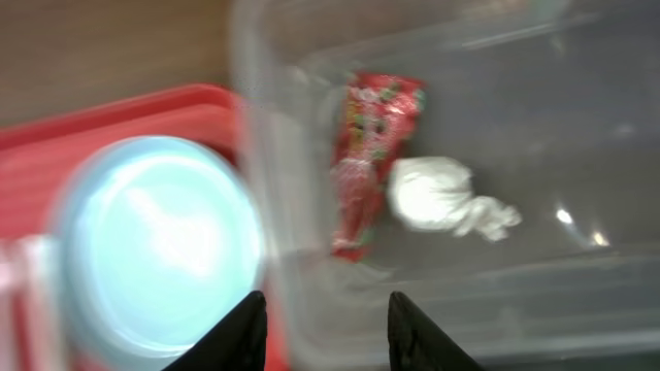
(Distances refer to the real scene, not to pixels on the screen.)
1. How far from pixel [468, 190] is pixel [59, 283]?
approximately 321 mm
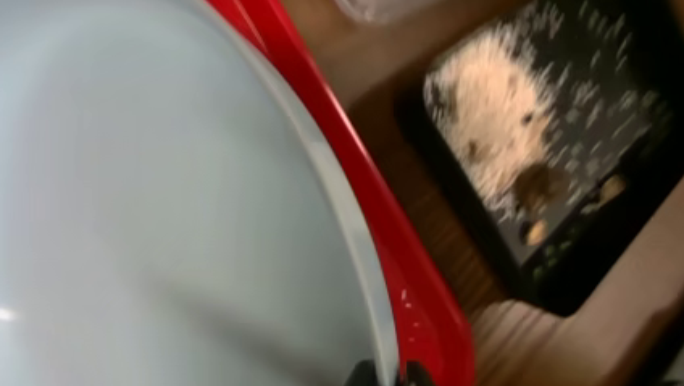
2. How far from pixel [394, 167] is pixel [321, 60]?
approximately 75 mm
